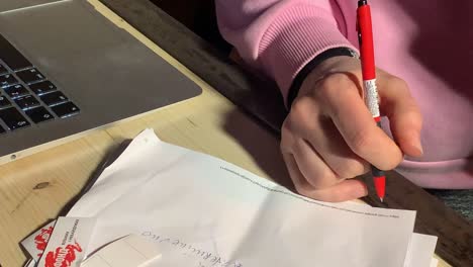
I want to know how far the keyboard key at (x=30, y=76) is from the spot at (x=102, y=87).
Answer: Looks like 4.3 cm.
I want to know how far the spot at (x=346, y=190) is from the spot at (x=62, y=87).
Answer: Looks like 17.7 cm.
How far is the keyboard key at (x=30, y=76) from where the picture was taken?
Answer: 57.5 cm from the camera.
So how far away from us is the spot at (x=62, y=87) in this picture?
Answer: I'd estimate 57.7 cm.
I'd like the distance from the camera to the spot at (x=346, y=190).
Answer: I'd say 52.7 cm.
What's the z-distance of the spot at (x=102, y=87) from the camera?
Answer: It's roughly 58.9 cm from the lens.
